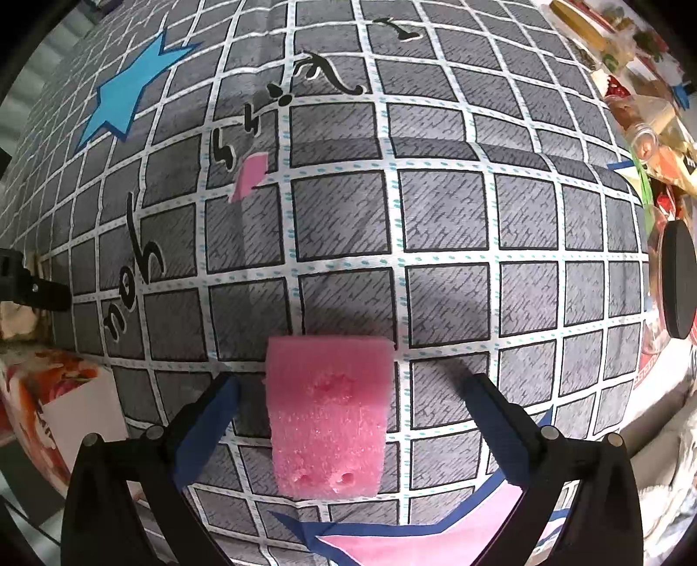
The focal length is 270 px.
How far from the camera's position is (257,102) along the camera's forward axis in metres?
0.098

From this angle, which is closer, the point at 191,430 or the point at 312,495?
the point at 191,430

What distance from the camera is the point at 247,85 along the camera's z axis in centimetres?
9.8

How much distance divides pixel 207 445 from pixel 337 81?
160 mm

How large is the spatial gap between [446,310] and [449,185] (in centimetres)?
5.1

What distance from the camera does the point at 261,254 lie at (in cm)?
10.1

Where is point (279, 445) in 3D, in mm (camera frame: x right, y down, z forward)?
(-26, 54, 84)

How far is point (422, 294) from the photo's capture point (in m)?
0.100

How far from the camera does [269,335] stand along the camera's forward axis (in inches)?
4.03

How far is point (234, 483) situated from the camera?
0.105 metres

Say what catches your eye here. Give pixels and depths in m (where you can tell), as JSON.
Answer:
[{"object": "pink foam block", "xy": [329, 413], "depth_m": 0.084}, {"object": "black disc", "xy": [677, 278]}]

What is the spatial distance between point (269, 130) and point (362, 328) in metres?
0.095

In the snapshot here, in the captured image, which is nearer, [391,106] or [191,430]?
[191,430]

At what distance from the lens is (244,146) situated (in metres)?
0.099

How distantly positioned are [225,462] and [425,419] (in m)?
0.100

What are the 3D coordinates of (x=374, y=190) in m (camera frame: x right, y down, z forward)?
(0.009, -0.041, 0.098)

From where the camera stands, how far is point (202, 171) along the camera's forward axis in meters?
0.100
